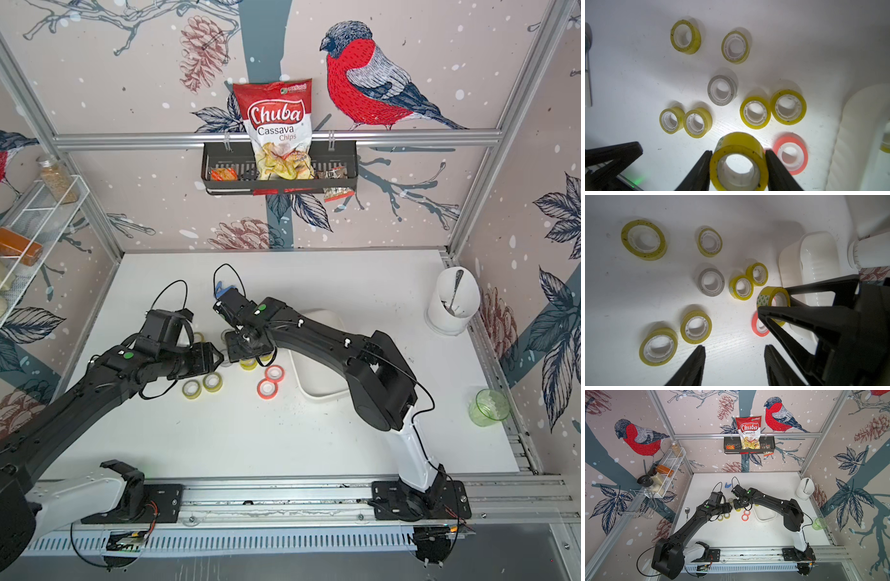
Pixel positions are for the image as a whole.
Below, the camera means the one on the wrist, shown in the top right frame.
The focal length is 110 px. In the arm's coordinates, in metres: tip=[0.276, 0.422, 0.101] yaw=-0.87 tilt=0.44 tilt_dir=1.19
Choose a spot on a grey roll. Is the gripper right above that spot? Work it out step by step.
Grey roll: at (722, 90)
Where the gripper would land: (748, 124)
Gap right in the picture ≈ -0.047 m
Gap up in the picture ≈ 0.051 m
Picture right, in the arm's axes = (cos(yaw), sin(yaw)) = (cos(-0.87), sin(-0.87)) = (0.645, -0.764)
Picture up, in the arm's axes = (-sin(yaw), cos(yaw)) = (0.764, 0.645)
Move = gap right · picture right + gap up · picture up = -0.047 · (0.645, -0.764) + 0.051 · (0.764, 0.645) = (0.009, 0.069) m
Target = tip + move = (0.276, 0.422) + (0.009, 0.069) = (0.285, 0.491) m
Distance to move = √(0.009² + 0.069²) = 0.070 m
Lined up (within 0.02 m)? 0.070 ≥ 0.02, so no
